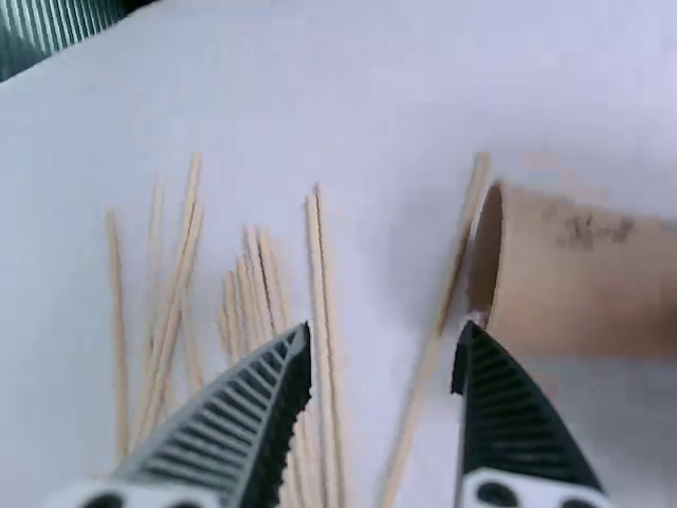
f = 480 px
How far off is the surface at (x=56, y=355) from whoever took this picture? The depth is 32.5 cm.
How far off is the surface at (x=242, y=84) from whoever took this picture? The depth is 29.7 cm.
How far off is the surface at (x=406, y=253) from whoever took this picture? The depth is 26.2 cm.
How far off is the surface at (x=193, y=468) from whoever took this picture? The depth is 8.2 cm.
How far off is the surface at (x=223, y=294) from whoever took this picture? The depth is 29.2 cm.
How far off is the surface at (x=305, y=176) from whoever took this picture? The depth is 28.2 cm.
